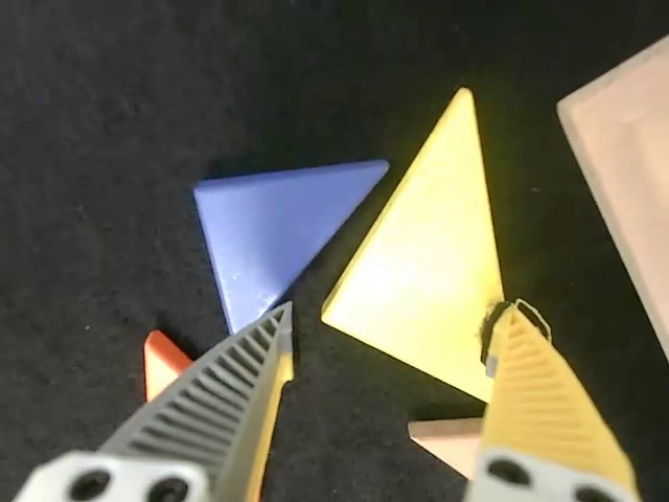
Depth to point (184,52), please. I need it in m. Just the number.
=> 0.118
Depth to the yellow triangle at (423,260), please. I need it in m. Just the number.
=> 0.125
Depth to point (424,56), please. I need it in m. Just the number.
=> 0.116
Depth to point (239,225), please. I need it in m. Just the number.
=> 0.123
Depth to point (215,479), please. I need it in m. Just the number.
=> 0.074
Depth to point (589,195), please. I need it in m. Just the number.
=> 0.127
